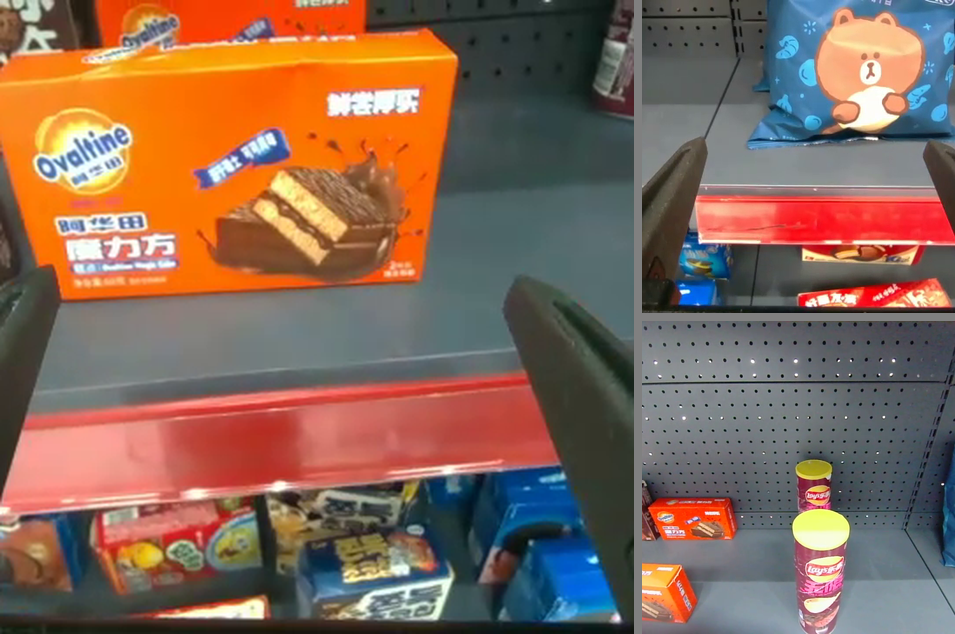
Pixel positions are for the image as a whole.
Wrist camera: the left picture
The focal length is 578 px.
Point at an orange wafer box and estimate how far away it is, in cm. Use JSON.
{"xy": [219, 159], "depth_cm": 22.8}
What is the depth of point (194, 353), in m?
0.239
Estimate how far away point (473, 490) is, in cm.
61.1
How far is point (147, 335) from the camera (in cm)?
25.1
